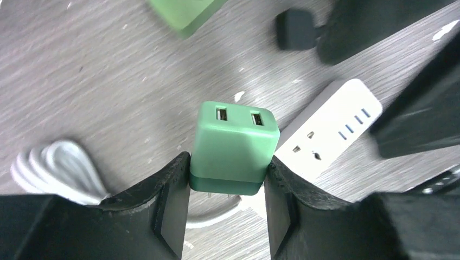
Were the photo printed and hung upside down on a wall, which of the green plug at pixel (237, 135) or the black plug at pixel (298, 33) would be seen nearer the ceiling?
=> The green plug.
Which wording, closer to or farther from, turns 'the black plug at pixel (298, 33) is ___ the lens than the green plug at pixel (237, 135)' into an incorrect statement?
=> Closer to.
